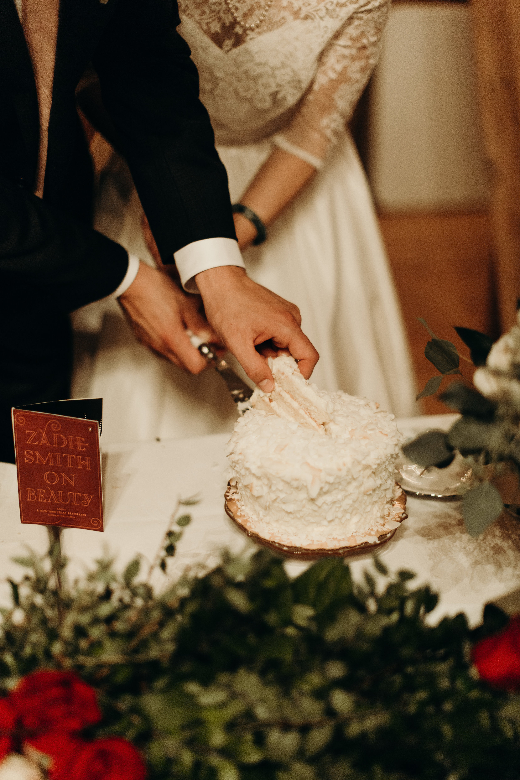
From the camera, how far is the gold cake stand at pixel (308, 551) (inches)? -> ~30 in
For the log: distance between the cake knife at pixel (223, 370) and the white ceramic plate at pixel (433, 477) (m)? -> ~0.30 m
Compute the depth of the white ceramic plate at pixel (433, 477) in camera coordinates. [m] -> ~0.91 m
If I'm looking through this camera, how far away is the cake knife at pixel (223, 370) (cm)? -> ~104 cm
